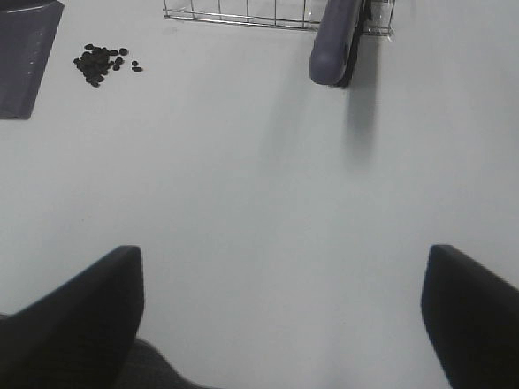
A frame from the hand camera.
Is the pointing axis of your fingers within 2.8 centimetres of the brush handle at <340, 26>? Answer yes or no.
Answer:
no
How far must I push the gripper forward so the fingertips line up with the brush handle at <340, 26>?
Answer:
10.6 inches
